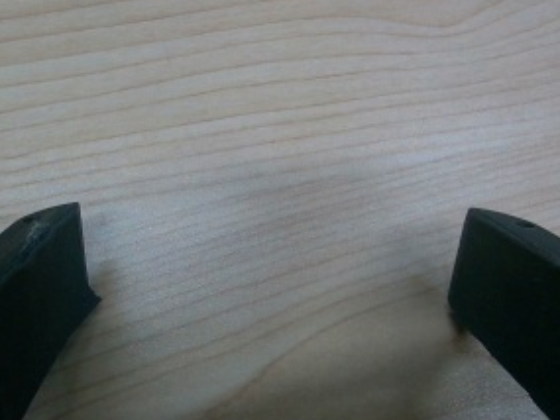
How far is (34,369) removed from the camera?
0.221 ft

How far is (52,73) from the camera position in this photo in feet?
0.41

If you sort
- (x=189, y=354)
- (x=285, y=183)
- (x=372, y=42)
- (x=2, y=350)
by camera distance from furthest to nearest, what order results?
(x=372, y=42) > (x=285, y=183) > (x=189, y=354) > (x=2, y=350)

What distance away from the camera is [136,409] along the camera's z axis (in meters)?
0.09

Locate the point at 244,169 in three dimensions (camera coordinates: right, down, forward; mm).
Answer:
(-10, -11, 116)

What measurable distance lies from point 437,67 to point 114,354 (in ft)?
0.41

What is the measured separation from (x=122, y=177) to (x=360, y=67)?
0.08m

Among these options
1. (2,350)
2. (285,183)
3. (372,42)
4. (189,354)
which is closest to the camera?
(2,350)

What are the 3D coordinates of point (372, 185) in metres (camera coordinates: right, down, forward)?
(0.024, -0.007, 0.117)

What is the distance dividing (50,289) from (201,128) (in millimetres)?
64

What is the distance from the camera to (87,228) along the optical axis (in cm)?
10.4

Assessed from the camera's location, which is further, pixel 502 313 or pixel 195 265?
pixel 195 265

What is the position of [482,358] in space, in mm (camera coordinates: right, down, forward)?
(45, 33, 101)

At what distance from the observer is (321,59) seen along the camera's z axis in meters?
0.14

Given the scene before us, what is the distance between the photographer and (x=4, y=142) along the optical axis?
0.367 ft

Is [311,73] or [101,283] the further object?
[311,73]

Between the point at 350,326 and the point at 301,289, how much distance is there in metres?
0.01

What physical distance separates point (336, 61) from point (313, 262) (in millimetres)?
67

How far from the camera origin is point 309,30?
141mm

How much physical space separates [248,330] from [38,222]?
51 mm

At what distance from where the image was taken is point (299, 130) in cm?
12.3

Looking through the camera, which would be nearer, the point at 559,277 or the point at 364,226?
the point at 559,277

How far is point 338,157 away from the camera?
0.12m
